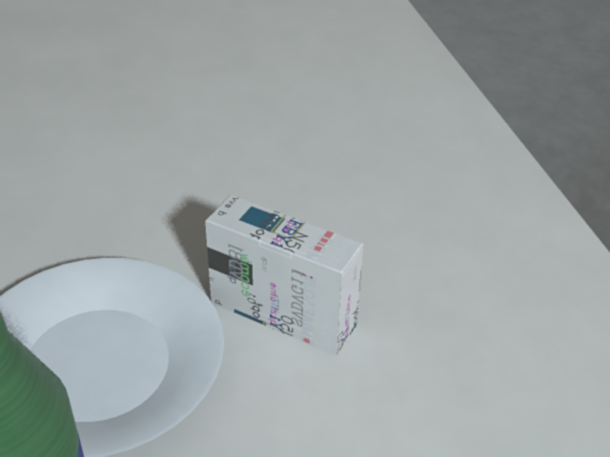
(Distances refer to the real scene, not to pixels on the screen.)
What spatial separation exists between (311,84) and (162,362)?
32.3cm

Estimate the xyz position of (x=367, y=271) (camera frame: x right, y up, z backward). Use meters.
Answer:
(0.042, -0.029, -0.596)

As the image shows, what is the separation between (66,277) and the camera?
566 mm

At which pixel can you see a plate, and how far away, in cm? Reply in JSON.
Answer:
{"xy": [119, 345], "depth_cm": 53.9}

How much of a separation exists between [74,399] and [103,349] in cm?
3.8

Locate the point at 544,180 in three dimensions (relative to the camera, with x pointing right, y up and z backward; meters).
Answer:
(0.180, 0.036, -0.672)

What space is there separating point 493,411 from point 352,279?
11.1 centimetres

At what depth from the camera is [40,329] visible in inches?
21.46

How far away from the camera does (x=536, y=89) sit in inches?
76.28

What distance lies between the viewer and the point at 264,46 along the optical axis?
0.810 metres

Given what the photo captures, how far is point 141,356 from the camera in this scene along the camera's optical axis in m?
0.533

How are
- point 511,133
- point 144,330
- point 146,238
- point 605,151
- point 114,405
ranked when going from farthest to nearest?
point 605,151 > point 511,133 > point 146,238 > point 144,330 > point 114,405

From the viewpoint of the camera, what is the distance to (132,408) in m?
0.504

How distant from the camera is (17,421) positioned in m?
0.313

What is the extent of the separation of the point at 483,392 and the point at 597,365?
2.96 inches

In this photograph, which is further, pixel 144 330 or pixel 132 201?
pixel 132 201

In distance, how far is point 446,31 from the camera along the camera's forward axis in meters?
2.115

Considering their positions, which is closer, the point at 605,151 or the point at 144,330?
the point at 144,330
